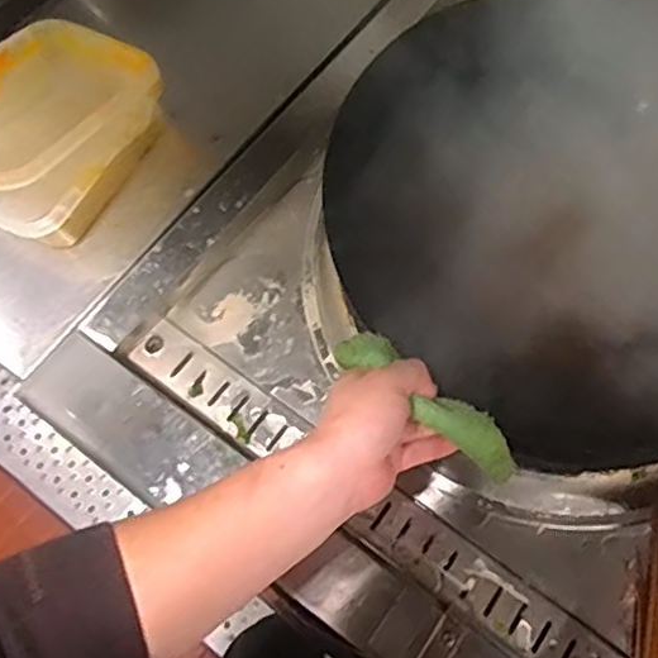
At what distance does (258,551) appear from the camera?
0.434 m

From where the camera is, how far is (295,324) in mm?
766

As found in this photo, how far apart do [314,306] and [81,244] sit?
24.3 centimetres

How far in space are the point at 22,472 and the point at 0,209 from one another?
3.248 feet

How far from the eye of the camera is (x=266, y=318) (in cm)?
77.2

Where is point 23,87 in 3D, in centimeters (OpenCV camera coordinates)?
(-29.5, -24.2, 75.0)

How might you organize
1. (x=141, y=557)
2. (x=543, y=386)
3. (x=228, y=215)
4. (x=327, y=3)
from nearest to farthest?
(x=141, y=557)
(x=543, y=386)
(x=228, y=215)
(x=327, y=3)

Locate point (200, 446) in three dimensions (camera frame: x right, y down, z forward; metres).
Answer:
(-0.109, 0.101, 0.691)

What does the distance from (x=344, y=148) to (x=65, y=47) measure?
13.34 inches

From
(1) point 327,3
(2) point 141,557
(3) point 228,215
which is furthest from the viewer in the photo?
(1) point 327,3

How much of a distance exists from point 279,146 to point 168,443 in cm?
33.2

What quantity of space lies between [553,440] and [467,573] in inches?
7.25

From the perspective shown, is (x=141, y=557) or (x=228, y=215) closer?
(x=141, y=557)

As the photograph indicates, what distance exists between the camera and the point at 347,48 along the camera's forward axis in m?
0.811

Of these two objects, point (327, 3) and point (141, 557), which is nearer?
point (141, 557)

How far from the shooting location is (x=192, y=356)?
767 millimetres

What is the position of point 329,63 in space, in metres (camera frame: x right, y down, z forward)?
(0.003, -0.306, 0.810)

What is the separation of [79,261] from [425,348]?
0.416 metres

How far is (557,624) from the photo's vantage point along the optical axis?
0.638 m

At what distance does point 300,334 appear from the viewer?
76.0 centimetres

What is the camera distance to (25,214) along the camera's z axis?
2.270 ft

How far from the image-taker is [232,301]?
2.576 feet
